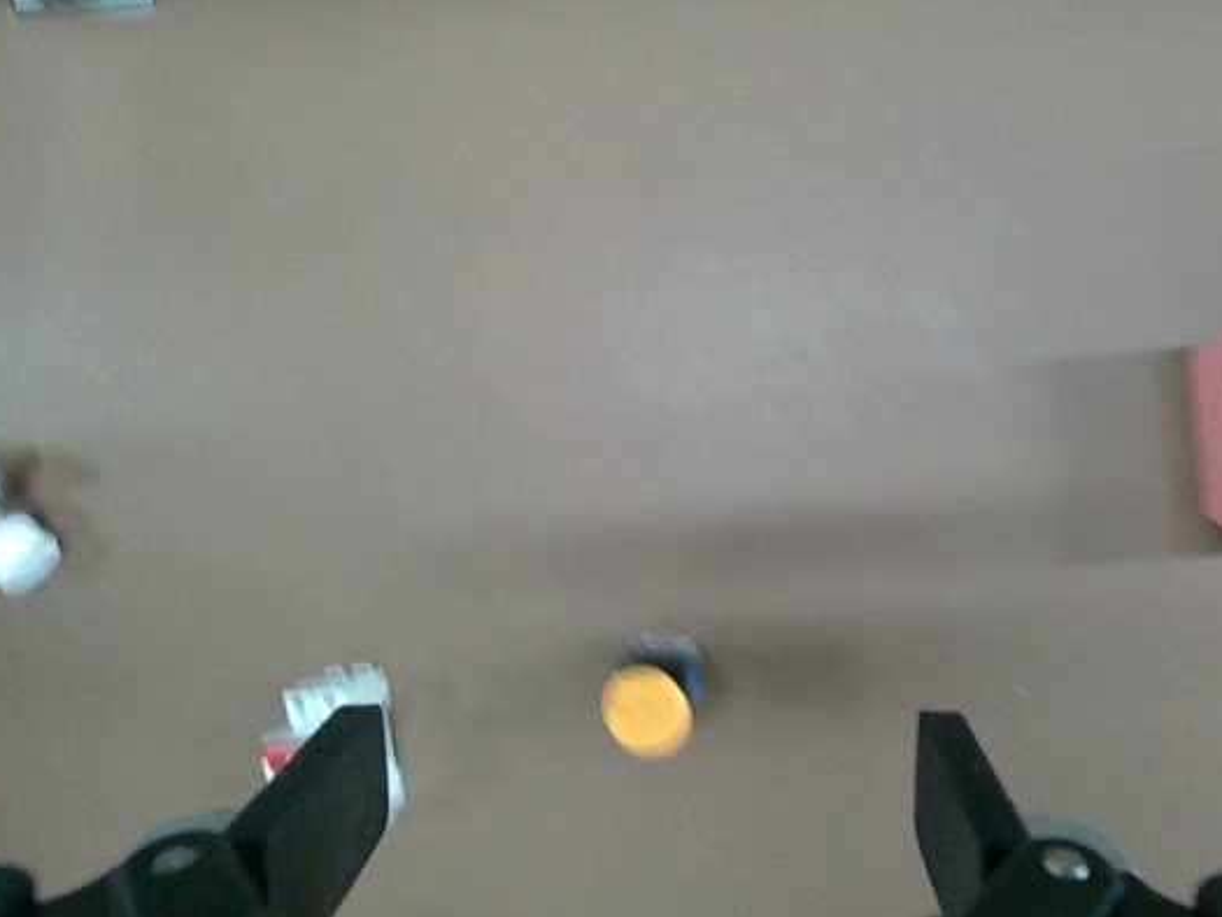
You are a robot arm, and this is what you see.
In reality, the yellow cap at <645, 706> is 0.05 m wide.
